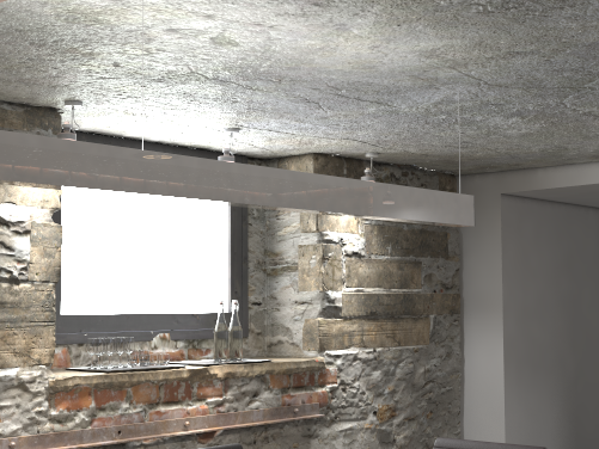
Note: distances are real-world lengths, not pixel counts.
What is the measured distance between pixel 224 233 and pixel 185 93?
1618mm

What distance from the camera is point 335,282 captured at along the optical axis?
5.61 metres

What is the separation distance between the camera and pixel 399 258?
19.9 ft

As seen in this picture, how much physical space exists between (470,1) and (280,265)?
305cm

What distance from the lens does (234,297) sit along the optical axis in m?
5.55

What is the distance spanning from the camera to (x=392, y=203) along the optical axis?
3466 mm

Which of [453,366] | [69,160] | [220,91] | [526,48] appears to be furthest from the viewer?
[453,366]

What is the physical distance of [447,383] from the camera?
633cm

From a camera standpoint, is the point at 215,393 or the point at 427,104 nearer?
the point at 427,104

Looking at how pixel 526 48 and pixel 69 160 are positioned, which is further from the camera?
pixel 526 48

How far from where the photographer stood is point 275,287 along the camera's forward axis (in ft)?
18.7

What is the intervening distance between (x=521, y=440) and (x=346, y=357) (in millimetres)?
1491

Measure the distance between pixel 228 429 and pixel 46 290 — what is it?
1189 mm

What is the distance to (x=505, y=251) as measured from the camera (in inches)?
252

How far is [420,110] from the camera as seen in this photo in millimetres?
4384

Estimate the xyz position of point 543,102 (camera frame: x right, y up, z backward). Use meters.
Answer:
(0.97, 0.49, -4.22)

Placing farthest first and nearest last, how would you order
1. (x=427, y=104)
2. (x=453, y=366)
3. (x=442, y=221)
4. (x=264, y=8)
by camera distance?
(x=453, y=366) → (x=427, y=104) → (x=442, y=221) → (x=264, y=8)

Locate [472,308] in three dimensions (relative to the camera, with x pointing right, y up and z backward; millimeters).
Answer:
(1063, -517, -6471)

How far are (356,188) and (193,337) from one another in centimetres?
222

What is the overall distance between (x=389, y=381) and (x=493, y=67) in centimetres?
271

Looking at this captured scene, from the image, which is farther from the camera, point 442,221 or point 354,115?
point 354,115

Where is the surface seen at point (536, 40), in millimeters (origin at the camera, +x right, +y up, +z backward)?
(724, 564, -3231)

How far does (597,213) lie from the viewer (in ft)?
24.1
